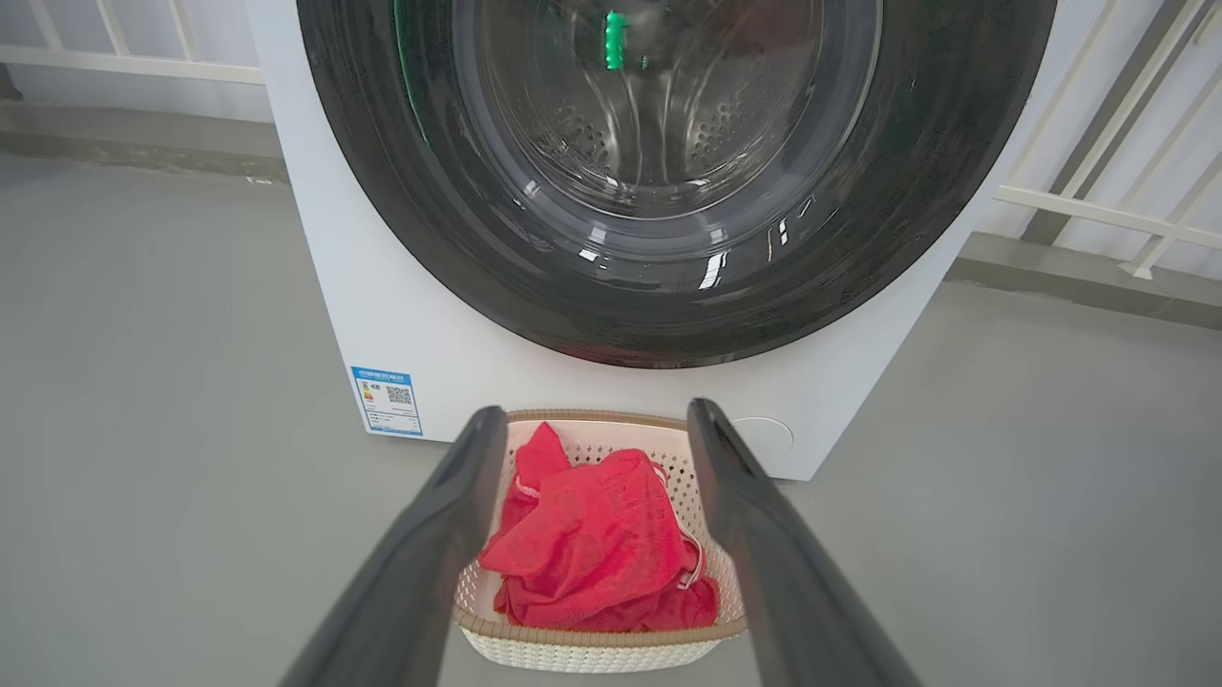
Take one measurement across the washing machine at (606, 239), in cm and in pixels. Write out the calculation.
True span ≈ 55.6 cm
Endpoints: (307, 239), (964, 239)
Apparent span = 964 − 307 = 657 px
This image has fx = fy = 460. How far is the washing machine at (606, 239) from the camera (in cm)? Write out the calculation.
Distance = focal length × true span ÷ apparent span = 460 × 55.6 ÷ 657 = 38.9 cm
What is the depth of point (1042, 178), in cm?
96.7
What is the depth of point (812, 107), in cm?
32.1
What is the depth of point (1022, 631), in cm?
46.5
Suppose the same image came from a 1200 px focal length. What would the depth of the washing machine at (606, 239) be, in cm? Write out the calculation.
Distance = focal length × true span ÷ apparent span = 1200 × 55.6 ÷ 657 = 101.6 cm
